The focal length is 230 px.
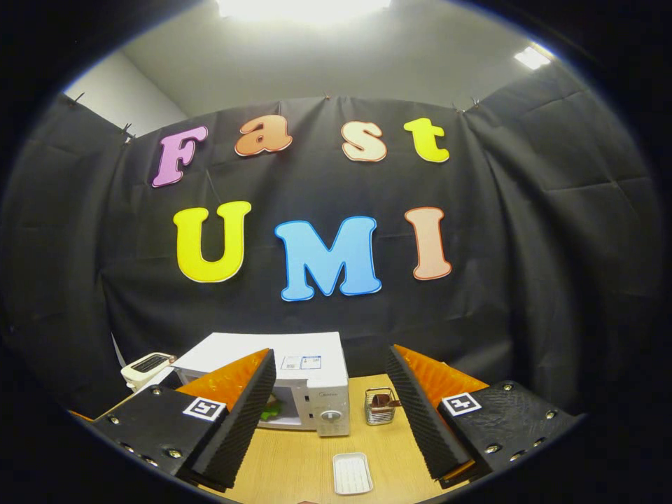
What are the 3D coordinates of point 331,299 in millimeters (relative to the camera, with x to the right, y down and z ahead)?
(-15, 183, 737)

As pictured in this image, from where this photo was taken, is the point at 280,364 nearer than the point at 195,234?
Yes

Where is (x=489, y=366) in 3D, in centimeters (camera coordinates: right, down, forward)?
(61.5, 50.6, 61.3)

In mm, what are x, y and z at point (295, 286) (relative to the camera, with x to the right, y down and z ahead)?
(-136, 131, 725)

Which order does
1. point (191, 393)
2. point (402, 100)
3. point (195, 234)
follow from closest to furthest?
1. point (191, 393)
2. point (195, 234)
3. point (402, 100)

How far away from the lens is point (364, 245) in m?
0.761

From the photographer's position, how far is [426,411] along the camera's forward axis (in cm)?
6.6

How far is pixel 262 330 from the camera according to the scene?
0.696m

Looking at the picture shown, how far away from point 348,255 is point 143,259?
80.6 centimetres

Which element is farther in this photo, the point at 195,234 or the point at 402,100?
the point at 402,100

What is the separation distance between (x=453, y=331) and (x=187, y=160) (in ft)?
4.281

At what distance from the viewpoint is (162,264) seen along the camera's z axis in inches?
25.19

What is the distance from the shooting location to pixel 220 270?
2.193 ft

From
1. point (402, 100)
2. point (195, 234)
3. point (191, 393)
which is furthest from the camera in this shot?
point (402, 100)

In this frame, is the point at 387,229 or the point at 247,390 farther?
the point at 387,229

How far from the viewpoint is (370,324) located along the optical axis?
0.736 m

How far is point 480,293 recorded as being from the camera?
75.7 centimetres

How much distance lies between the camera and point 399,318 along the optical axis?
748 millimetres

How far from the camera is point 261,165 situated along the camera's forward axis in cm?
71.3

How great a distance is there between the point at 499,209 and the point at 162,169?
56.21 inches

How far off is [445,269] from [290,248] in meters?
0.583

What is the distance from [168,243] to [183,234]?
0.271ft

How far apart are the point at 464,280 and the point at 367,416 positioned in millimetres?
664
